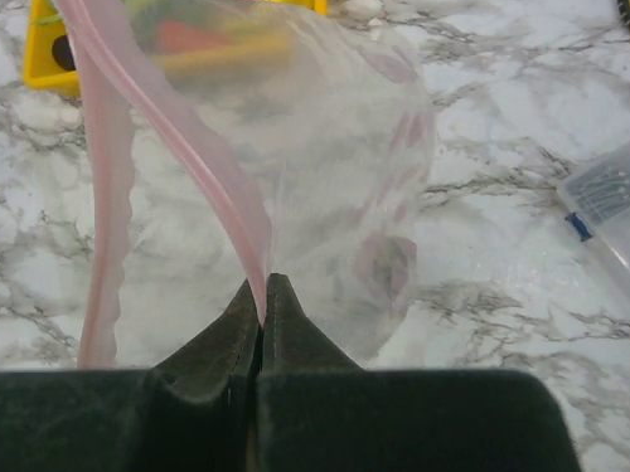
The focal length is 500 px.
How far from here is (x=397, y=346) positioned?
489 mm

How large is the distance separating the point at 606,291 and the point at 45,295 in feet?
1.976

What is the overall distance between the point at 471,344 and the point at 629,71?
306mm

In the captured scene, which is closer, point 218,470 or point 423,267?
point 218,470

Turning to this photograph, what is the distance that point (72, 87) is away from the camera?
587 mm

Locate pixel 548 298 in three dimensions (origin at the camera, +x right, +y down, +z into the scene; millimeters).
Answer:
(216, 58, 469)

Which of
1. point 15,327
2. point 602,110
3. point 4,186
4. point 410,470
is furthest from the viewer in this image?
point 4,186

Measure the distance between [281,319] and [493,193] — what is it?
0.432 meters

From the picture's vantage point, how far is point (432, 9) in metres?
0.538

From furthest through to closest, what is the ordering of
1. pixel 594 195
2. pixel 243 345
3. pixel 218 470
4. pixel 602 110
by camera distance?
1. pixel 602 110
2. pixel 594 195
3. pixel 243 345
4. pixel 218 470

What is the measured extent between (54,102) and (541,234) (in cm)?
60.3

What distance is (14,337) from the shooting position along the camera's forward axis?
583mm

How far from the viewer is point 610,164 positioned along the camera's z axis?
0.439 meters

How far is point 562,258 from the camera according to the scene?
471 millimetres

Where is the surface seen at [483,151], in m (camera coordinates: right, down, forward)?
(0.169, -0.085, 0.503)

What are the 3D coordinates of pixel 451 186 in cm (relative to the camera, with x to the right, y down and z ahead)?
(13.7, -5.0, 50.3)

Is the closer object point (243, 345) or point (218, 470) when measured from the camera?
point (218, 470)

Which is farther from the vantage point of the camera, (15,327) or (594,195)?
(15,327)

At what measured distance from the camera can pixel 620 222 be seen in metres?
0.425

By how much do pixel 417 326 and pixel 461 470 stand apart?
0.472 m

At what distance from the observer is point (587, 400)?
1.472 feet

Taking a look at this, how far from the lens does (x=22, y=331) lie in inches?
22.90

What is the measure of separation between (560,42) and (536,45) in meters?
0.023
